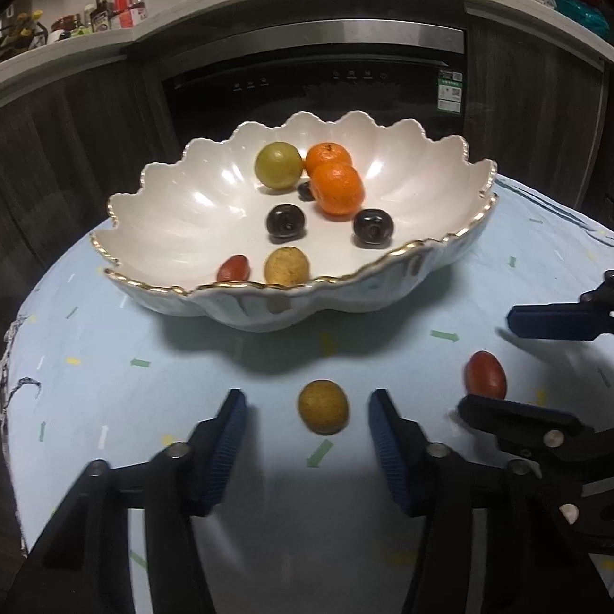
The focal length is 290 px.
If you set aside whichever of the red fruit at (x=234, y=269) and the tan round fruit at (x=323, y=404) is farther from the camera, is the tan round fruit at (x=323, y=404) what remains?
Answer:
yes
Would turning the camera to the right make the white scalloped bowl at (x=200, y=209) drift toward the edge of the frame?
Answer:
yes
For a person standing where the camera is and facing the same way, which hand, right or left, is nearer to the white scalloped bowl at (x=200, y=209)?
Answer:
left
Discarding the one that sits higher in the picture, which of the red fruit at (x=234, y=269) or the tan round fruit at (x=323, y=404) is kept?
Answer:
the tan round fruit
If a printer prints this photo starting from its bottom edge, which of the tan round fruit at (x=323, y=404) or the red fruit at (x=234, y=269) gets printed first?
Answer:
the tan round fruit
